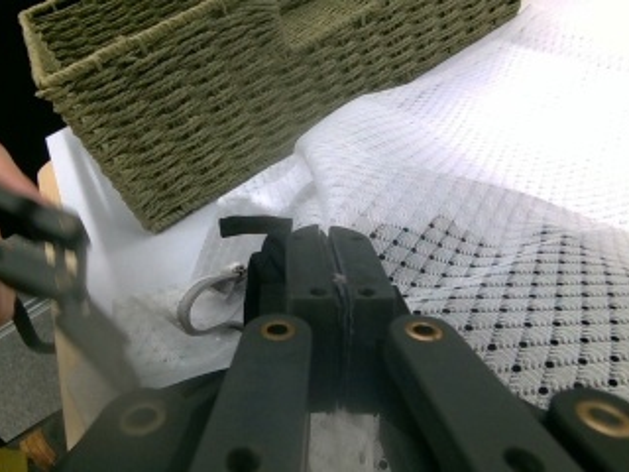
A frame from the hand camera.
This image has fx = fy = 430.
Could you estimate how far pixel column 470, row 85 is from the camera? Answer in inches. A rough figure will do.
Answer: Around 13 in.
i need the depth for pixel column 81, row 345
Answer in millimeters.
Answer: Around 130 mm.
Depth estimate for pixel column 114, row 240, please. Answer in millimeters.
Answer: It's about 310 mm away.
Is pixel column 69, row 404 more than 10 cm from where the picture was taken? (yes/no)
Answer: Yes.
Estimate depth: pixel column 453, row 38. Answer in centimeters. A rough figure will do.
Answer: Depth: 36 cm.
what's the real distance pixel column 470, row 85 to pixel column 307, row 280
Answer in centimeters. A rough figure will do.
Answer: Best guess: 30 cm.
